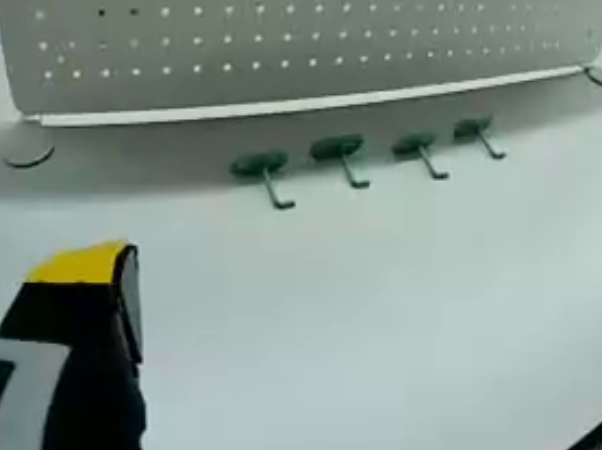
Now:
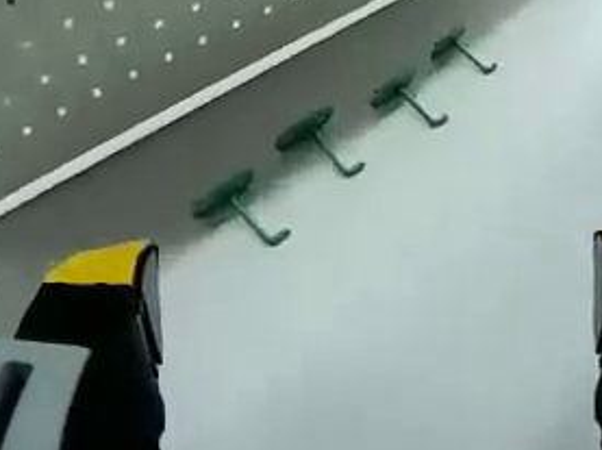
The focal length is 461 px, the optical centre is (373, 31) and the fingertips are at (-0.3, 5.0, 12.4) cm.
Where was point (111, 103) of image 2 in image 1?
[203, 80]
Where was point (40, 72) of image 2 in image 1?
[163, 35]
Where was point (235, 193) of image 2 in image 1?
[268, 167]
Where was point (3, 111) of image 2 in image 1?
[127, 50]
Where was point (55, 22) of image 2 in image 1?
[188, 6]
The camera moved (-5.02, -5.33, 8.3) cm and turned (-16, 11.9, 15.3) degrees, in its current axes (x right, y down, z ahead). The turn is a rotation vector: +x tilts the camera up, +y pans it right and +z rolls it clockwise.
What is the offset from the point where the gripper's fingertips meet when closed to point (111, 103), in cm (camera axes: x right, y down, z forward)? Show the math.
In image 1: (203, 80)
Lens distortion: noticeable, but triangulation still works here
With the camera's turn undone = (203, 80) rotated by (16, -11.9, -15.3) degrees = (89, 11)
Parallax in y = 11 - 103 = -92 px
Pixels from centre = 11 - 31 = -20 px
Depth = (focal length × move down - pixels from centre × move ahead) / parallax = (461 × (-5.33) - (-20) × 8.3) / (-92) = (-2457.13 - (-166)) / (-92) = -2291.13 / (-92) = 24.9 cm
Right of the camera ≈ -16.1 cm
Down from the camera ≈ 4.4 cm
Offset = (right, down, depth) - fingertips = (-16.1, 4.4, 24.9) - (-0.3, 5.0, 12.4) = (-15.8, -0.6, 12.5) cm
Between the fingers? no
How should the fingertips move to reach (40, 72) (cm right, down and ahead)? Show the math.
In image 1: (163, 35)
Lens distortion: noticeable, but triangulation still works here
With the camera's turn undone = (163, 35) rotated by (16, -11.9, -15.3) degrees = (19, -24)
Parallax in y = -24 - 72 = -96 px
Pixels from centre = -24 - 31 = -55 px
Depth = (focal length × move down - pixels from centre × move ahead) / parallax = (461 × (-5.33) - (-55) × 8.3) / (-96) = (-2457.13 - (-456.5)) / (-96) = -2000.63 / (-96) = 20.8 cm
Right of the camera ≈ -18.7 cm
Down from the camera ≈ 2.3 cm
Offset = (right, down, depth) - fingertips = (-18.7, 2.3, 20.8) - (-0.3, 5.0, 12.4) = (-18.4, -2.7, 8.4) cm
Between the fingers? no
